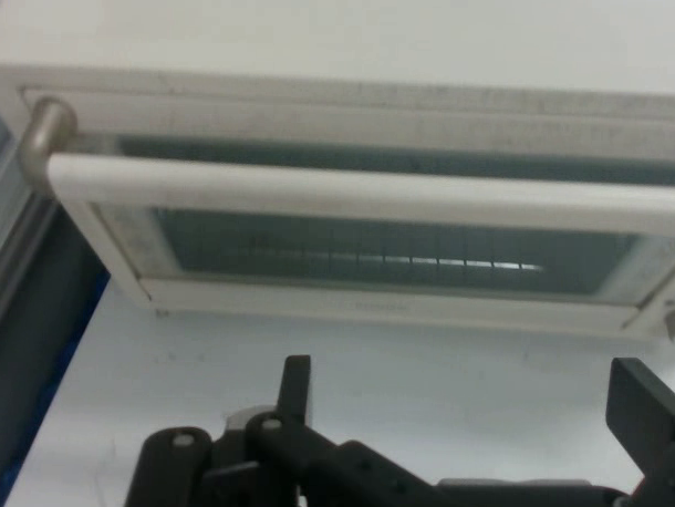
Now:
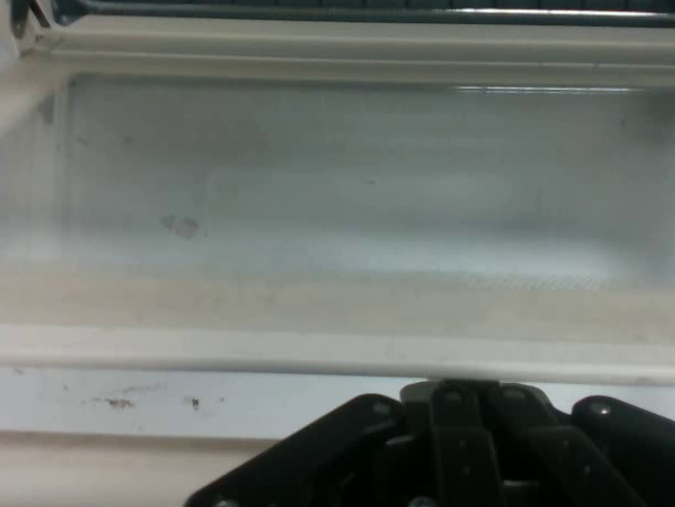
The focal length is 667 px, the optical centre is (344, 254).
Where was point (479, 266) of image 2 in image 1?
[425, 449]
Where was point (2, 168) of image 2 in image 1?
[119, 369]
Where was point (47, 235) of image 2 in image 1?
[148, 417]
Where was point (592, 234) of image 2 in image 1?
[498, 429]
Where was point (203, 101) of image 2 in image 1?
[250, 323]
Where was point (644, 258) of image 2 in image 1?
[531, 448]
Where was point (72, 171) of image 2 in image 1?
[164, 372]
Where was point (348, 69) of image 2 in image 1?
[345, 311]
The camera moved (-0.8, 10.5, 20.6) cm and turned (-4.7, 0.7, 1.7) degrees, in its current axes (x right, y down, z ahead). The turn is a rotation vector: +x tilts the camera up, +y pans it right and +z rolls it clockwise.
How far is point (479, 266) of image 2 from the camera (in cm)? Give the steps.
In image 1: (425, 449)
Lens distortion: small
Corrected for the turn = (425, 449) rotated by (4.7, -0.7, -1.7) degrees = (420, 388)
Shift in y = 388 - 266 = 122 px
Pixels from centre = 388 - 254 = 134 px
Depth = (focal length * move down - pixels from centre * move ahead) / shift = (667 * 10.5 - 134 * 20.6) / 122 = (7003.5 - 2760.4) / 122 = 4243.1 / 122 = 34.8 cm
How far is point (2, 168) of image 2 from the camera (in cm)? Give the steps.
In image 1: (119, 369)
Lens distortion: small
Corrected for the turn = (119, 369) rotated by (4.7, -0.7, -1.7) degrees = (115, 320)
Shift in y = 320 - 168 = 152 px
Pixels from centre = 320 - 254 = 66 px
Depth = (focal length * move down - pixels from centre * move ahead) / shift = (667 * 10.5 - 66 * 20.6) / 152 = (7003.5 - 1359.6) / 152 = 5643.9 / 152 = 37.1 cm
